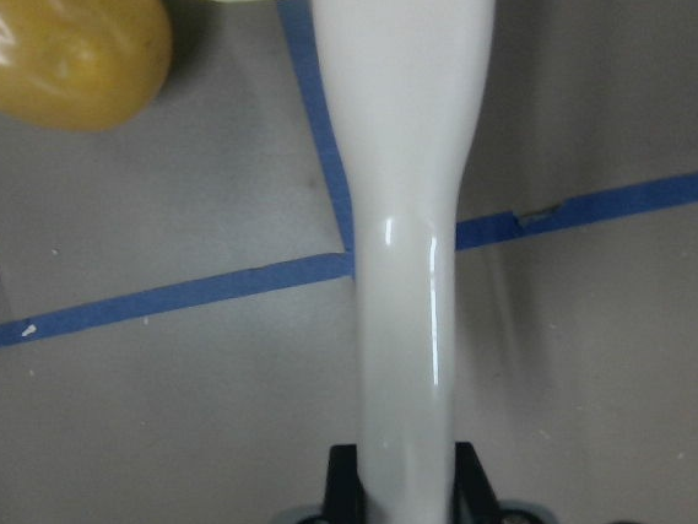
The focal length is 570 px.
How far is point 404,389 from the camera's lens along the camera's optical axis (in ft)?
0.40

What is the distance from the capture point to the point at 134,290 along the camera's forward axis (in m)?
0.22

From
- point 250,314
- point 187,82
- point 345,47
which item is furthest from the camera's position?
point 250,314

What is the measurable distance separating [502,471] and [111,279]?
0.559 ft

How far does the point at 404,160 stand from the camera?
0.390 ft

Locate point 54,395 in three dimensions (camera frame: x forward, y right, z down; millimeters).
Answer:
(243, -126, 57)

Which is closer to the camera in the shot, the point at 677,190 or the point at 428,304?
the point at 428,304

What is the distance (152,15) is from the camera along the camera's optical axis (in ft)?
0.53

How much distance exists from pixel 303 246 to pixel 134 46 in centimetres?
8.2

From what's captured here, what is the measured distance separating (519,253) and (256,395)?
0.380 feet

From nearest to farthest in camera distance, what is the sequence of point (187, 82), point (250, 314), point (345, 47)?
point (345, 47)
point (187, 82)
point (250, 314)

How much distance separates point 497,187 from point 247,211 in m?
0.09

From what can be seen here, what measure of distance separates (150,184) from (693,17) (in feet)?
0.59

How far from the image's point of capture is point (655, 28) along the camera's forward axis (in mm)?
165

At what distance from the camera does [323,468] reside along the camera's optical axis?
23.5 centimetres

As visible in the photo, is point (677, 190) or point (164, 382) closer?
point (677, 190)

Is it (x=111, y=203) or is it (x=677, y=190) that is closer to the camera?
(x=677, y=190)

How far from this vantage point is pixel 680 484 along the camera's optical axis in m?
0.21

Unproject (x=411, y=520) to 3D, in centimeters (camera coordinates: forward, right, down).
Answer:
(12.6, 1.4, 5.8)

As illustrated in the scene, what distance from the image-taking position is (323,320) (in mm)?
212

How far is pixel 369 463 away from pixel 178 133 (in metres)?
0.13

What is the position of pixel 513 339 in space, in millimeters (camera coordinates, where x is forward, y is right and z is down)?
(204, 59, 28)

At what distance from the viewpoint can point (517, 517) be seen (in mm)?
113
